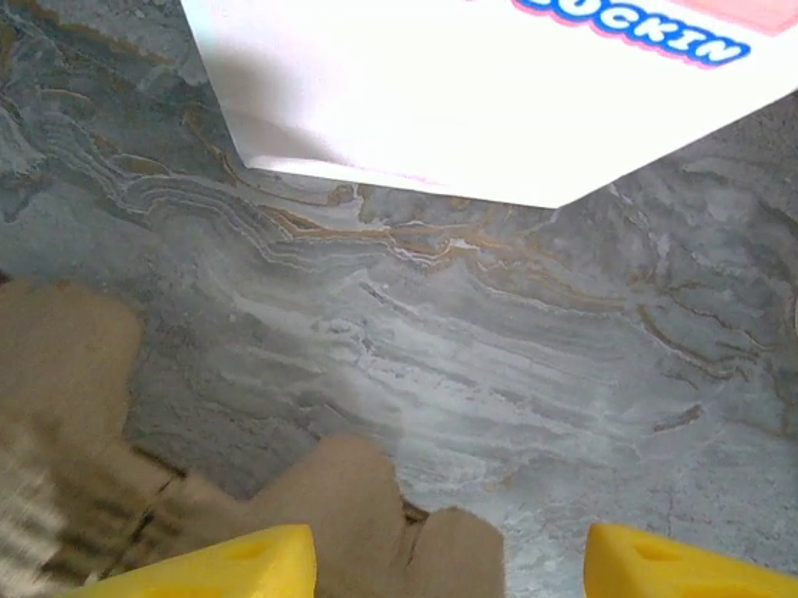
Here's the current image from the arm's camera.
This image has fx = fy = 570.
Looking down the gripper's axis, the fingertips are behind the white paper bag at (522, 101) by seven centimetres.
In image space, the end effector points at the white paper bag after moving up.
